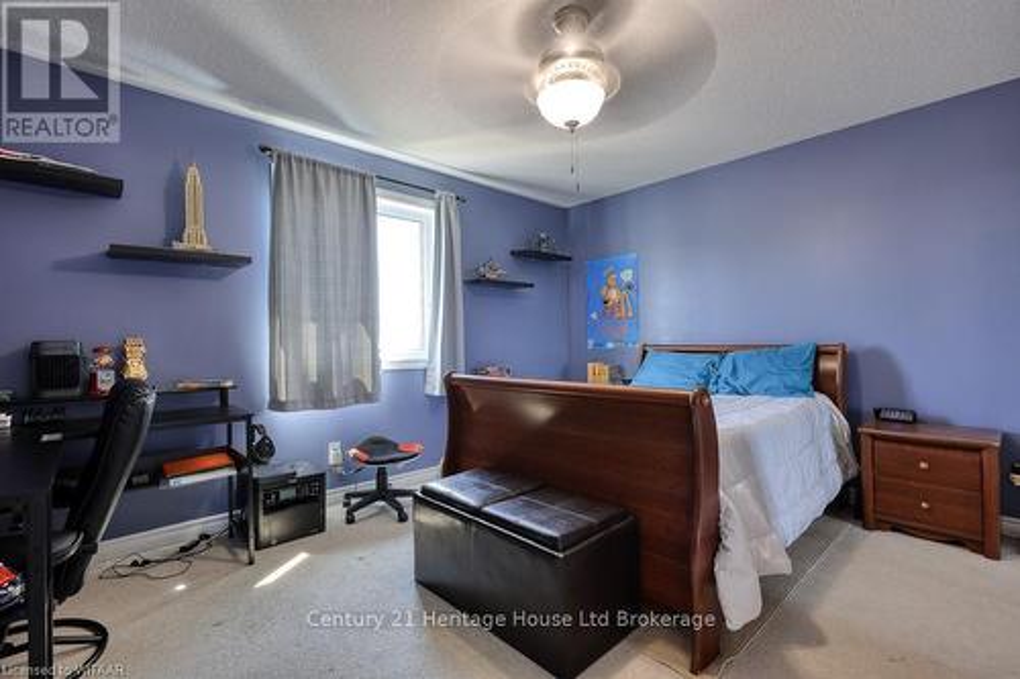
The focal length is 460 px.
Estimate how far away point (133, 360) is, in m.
2.297
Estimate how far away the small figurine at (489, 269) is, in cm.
383.6
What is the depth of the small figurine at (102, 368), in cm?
218.6
